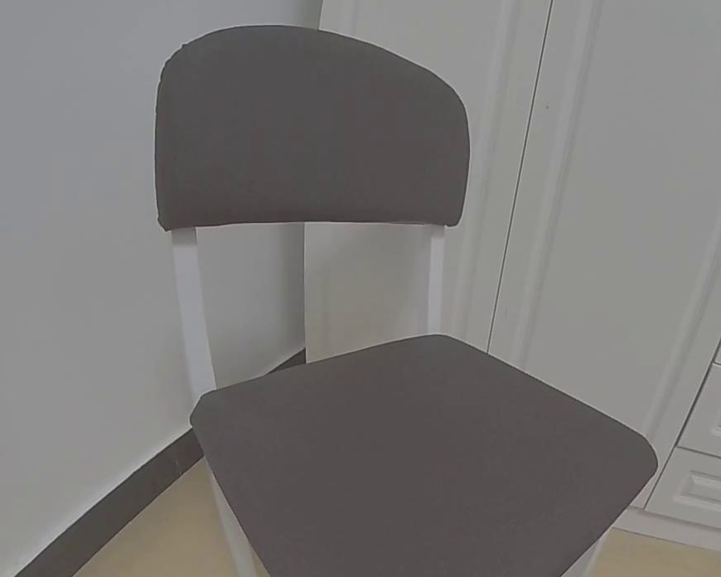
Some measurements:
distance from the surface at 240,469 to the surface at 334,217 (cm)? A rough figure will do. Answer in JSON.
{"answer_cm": 29}
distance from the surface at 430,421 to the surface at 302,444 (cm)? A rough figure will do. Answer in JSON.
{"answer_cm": 13}
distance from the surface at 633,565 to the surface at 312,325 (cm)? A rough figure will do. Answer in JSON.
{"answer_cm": 85}
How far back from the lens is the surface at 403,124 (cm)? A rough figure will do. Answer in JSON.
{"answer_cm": 52}
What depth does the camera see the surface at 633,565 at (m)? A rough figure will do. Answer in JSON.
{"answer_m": 0.61}
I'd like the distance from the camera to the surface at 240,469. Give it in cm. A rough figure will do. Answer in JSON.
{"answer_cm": 35}
